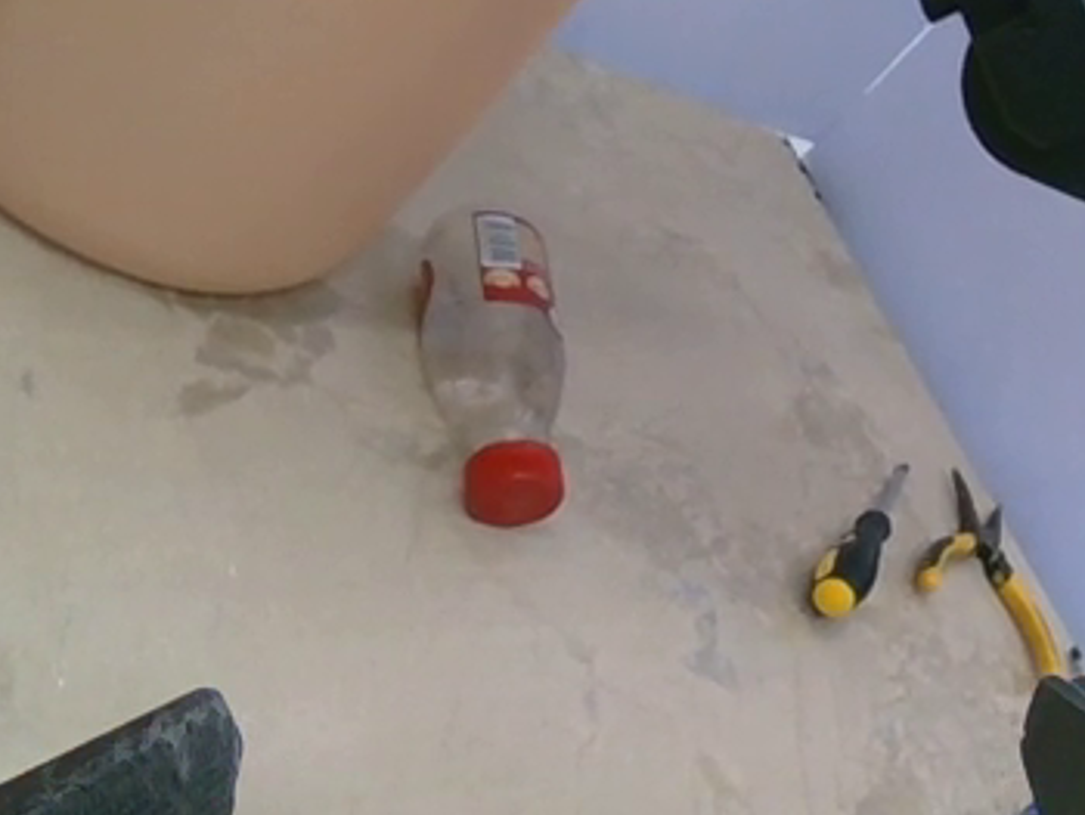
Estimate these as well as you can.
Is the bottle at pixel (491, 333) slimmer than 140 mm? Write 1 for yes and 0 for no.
1
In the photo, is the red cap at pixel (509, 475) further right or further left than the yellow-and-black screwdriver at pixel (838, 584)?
left
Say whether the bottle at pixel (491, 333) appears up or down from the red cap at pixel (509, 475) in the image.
up
